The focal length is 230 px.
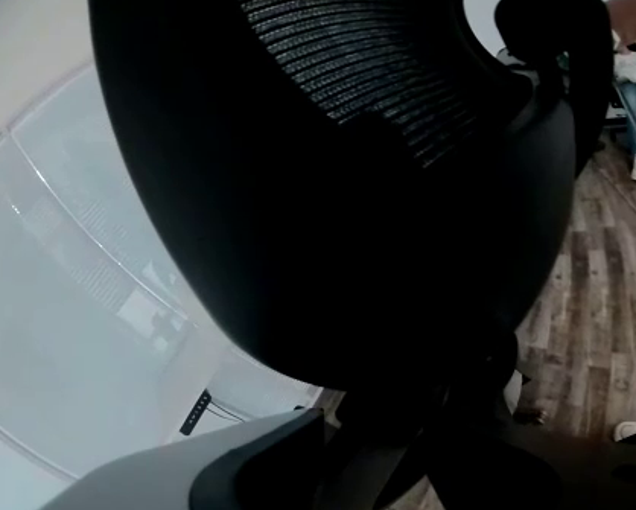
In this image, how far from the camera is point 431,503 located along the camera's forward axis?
51.5cm

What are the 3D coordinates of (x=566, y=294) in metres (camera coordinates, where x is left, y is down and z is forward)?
(-1.234, 0.132, 0.721)

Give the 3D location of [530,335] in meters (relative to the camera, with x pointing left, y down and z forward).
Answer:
(-0.995, 0.345, 0.740)

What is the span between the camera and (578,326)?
1.907 ft

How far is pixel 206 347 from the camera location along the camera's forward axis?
3.674 feet

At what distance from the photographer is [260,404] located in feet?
3.778

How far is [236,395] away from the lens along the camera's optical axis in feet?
3.592

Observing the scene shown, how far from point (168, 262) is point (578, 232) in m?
2.327

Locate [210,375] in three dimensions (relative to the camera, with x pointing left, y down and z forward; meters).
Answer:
(0.596, 0.598, 1.098)

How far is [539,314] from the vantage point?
2.532ft

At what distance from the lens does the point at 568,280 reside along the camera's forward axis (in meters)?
0.758

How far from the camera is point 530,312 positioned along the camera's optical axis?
814mm

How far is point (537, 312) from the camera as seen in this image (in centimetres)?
78.4
